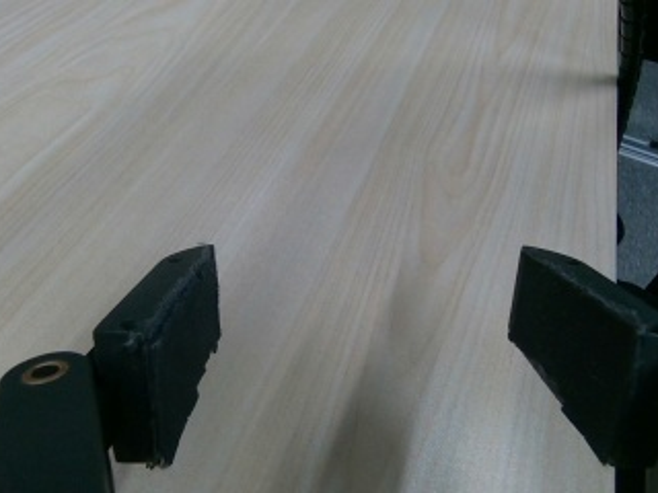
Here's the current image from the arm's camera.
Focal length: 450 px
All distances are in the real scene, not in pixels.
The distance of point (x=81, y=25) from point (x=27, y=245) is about 13.8 cm.
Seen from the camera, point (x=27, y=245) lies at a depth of 15.5 cm.
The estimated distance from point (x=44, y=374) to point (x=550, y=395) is 14.1 cm.
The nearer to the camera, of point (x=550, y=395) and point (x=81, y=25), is point (x=550, y=395).
